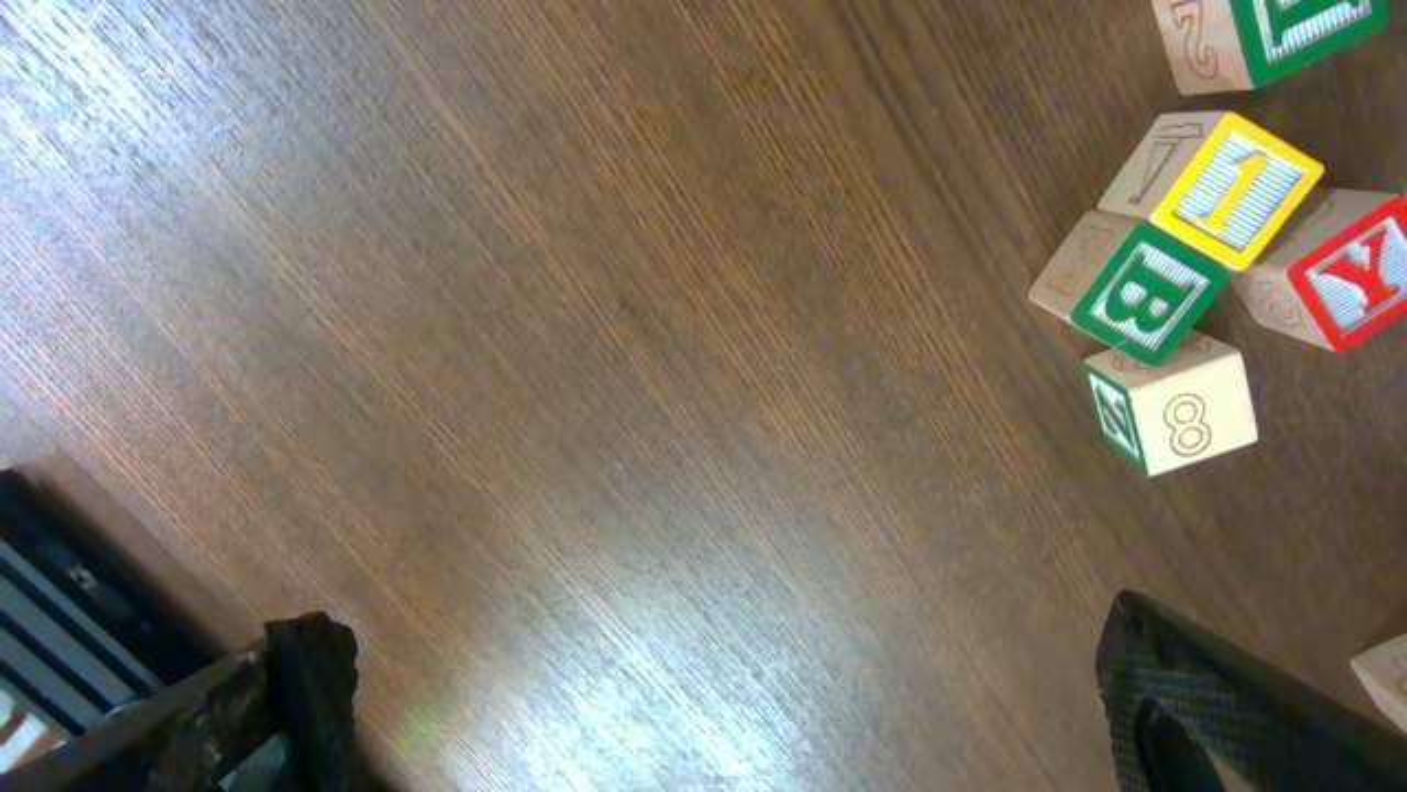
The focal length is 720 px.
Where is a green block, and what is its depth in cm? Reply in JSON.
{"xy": [1159, 282], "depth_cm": 18.6}
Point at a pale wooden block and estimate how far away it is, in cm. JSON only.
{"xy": [1175, 408], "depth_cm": 19.7}
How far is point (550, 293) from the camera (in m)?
0.228
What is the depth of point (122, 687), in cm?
27.4
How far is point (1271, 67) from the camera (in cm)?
16.8
